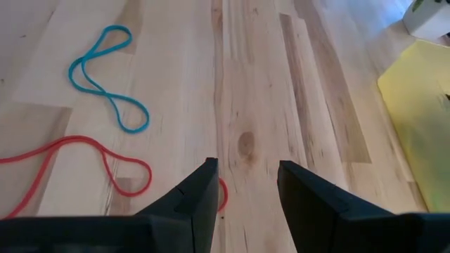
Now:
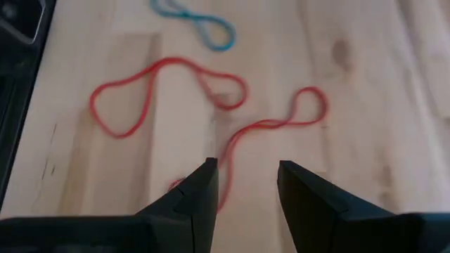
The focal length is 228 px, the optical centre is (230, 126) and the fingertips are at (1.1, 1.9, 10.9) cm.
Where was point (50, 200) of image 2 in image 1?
out of view
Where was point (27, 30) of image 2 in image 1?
out of view
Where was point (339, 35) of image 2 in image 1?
[247, 127]
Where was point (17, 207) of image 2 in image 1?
out of view
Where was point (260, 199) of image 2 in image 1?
out of view
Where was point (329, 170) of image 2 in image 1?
out of view
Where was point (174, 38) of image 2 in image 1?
[85, 114]
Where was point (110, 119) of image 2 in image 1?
out of view
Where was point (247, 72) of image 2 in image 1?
[154, 158]
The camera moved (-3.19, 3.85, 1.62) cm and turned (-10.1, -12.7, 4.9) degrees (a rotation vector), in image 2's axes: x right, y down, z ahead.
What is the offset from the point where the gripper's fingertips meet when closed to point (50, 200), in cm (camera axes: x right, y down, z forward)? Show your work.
Match in image 1: out of view, so can't triangulate
Estimated depth ≈ 15.0 cm
Right of the camera ≈ -12.0 cm
Down from the camera ≈ 4.9 cm
Offset = (right, down, depth) − fingertips = (-12.0, 4.9, 15.0) − (1.1, 1.9, 10.9) = (-13.1, 3.0, 4.1) cm
Is that point where the fingertips would close? no
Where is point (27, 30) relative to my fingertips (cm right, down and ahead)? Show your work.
Match in image 1: out of view, so can't triangulate
Estimated depth ≈ 16.5 cm
Right of the camera ≈ -14.9 cm
Down from the camera ≈ -7.1 cm
Offset = (right, down, depth) − fingertips = (-14.9, -7.1, 16.5) − (1.1, 1.9, 10.9) = (-16.0, -9.0, 5.6) cm
Is that point where the fingertips would close? no
